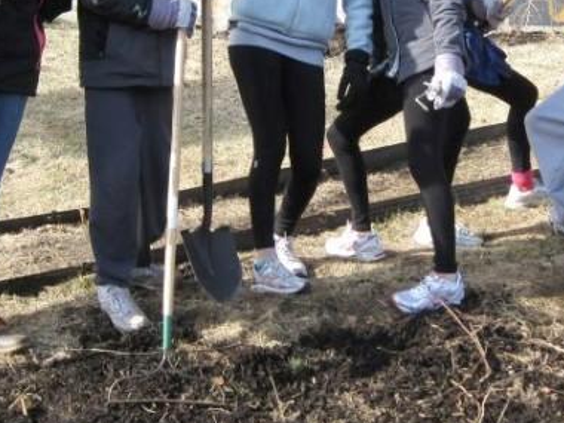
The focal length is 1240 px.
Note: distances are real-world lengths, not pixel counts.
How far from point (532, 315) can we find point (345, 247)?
103 centimetres

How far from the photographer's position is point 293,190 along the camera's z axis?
5.66 m

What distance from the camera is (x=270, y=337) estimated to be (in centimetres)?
514

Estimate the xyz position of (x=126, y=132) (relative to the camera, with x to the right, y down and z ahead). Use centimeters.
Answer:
(-64, -33, 513)

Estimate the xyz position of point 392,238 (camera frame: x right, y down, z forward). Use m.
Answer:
(0.57, 0.14, 6.35)

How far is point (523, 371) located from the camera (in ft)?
15.9

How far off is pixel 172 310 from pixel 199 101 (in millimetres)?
4376

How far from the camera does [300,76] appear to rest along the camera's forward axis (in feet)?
17.3

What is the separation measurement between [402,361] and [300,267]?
2.99ft

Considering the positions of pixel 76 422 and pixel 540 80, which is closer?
pixel 76 422

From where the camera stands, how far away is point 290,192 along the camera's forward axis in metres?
5.68

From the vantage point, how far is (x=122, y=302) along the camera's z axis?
17.1ft

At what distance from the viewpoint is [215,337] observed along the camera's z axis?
5142 millimetres

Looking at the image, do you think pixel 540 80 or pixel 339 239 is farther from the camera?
pixel 540 80

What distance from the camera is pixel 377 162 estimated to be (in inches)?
298

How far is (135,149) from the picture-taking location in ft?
16.9

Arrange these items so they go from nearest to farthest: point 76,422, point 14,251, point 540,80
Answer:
point 76,422, point 14,251, point 540,80

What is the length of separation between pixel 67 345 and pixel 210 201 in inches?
34.6

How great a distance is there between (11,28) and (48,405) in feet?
4.85

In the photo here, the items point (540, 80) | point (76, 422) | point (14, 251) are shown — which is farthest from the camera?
point (540, 80)

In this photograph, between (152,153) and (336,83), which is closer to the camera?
(152,153)

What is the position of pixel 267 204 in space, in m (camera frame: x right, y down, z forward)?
(-0.06, -0.03, 5.41)

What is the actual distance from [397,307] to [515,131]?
1608 millimetres
